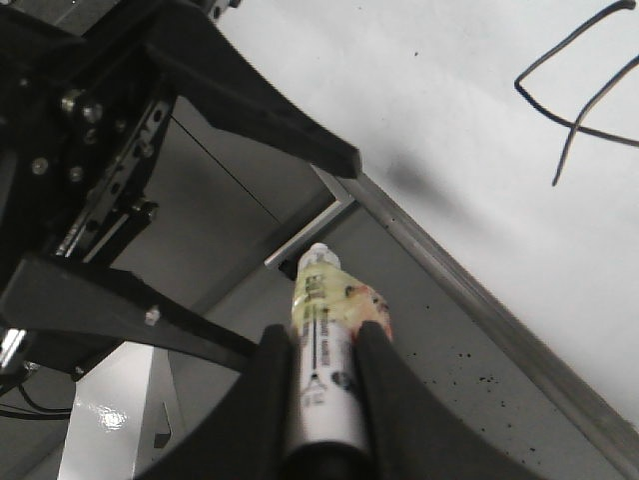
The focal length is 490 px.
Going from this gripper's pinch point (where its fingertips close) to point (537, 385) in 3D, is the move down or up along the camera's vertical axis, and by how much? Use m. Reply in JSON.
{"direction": "down", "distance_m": 0.043}

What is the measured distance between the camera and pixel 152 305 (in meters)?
0.146

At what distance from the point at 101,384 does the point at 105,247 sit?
0.389 metres

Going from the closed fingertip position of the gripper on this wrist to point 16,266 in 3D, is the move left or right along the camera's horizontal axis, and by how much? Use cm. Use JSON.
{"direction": "left", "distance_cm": 9.1}

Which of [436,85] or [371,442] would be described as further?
[436,85]

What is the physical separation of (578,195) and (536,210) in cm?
2.2

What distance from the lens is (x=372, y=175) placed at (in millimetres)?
335

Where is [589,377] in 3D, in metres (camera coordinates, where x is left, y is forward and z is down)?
(-0.118, 0.219, 0.065)

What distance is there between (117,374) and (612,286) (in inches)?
18.67

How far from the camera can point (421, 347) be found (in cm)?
119.9

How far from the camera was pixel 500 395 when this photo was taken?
1.070 meters

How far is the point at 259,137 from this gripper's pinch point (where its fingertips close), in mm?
81

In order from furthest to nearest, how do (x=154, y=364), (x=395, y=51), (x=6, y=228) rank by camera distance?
(x=154, y=364)
(x=395, y=51)
(x=6, y=228)

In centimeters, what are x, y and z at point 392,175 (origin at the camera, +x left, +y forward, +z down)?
(-4.5, 31.5, -3.5)

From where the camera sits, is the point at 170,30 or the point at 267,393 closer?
the point at 267,393

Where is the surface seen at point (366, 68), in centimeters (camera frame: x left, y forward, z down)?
(-2.8, 31.8, -10.4)

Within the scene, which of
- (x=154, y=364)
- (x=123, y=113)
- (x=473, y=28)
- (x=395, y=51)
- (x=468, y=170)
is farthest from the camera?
(x=154, y=364)

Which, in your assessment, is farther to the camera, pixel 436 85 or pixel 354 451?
pixel 436 85

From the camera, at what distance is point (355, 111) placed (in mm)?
338

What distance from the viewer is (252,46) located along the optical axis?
18.50 inches

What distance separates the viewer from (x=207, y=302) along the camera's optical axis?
1.525 meters

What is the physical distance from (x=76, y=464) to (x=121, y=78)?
494 mm

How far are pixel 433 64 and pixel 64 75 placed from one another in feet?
0.614

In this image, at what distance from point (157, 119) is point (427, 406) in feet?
0.449

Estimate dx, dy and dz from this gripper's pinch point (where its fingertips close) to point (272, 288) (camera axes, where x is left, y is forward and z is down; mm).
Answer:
(160, 1393, 150)

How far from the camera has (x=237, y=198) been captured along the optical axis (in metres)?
1.291

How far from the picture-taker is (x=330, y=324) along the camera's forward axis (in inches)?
4.35
